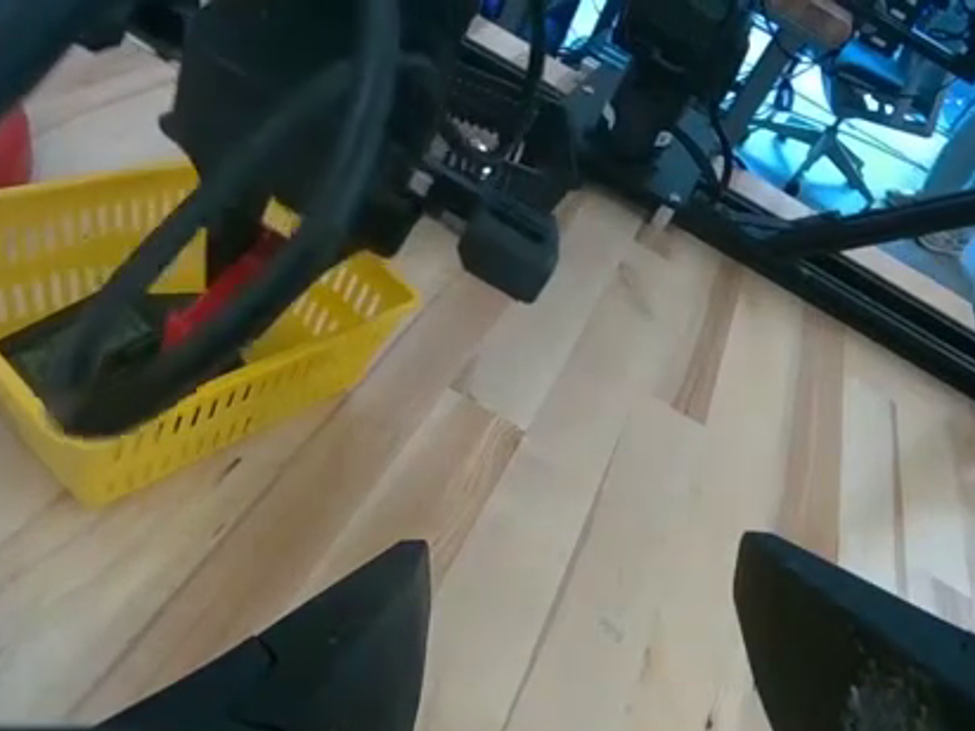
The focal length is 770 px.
Along the hand's own axes, what displacement gets it to the yellow tray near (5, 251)?

left by 19.9 cm, up by 2.3 cm, forward by 18.4 cm

